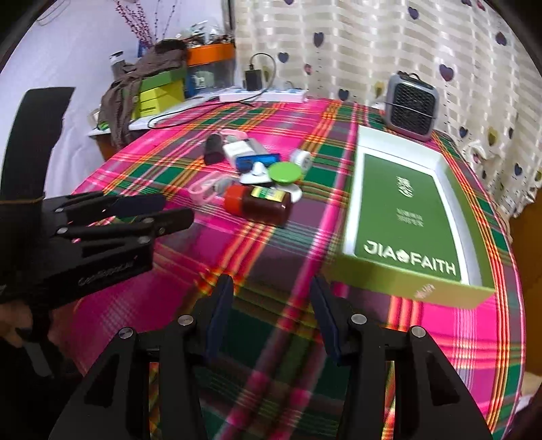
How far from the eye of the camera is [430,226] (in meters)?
0.174

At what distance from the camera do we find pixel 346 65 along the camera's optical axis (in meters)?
0.509

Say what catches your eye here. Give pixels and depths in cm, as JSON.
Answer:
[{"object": "green box", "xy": [403, 210], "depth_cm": 19.2}]

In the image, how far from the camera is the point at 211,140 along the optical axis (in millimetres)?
283

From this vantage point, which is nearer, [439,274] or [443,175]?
[439,274]

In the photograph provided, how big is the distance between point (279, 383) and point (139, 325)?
0.367 ft

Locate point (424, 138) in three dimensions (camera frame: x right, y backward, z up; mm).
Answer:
(332, -325, 190)

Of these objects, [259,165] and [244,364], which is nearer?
[244,364]

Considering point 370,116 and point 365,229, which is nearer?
point 365,229

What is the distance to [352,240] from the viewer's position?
0.170 metres

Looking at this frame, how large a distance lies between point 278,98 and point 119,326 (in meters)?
0.580

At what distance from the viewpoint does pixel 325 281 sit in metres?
0.105

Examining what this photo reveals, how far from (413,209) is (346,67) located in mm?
620

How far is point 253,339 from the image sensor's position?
0.122 meters

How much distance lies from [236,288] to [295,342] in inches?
2.31

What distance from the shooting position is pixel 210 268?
0.162 meters

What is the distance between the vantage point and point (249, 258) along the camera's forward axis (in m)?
0.167

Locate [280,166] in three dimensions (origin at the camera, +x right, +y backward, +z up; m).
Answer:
(0.011, -0.203, 0.061)
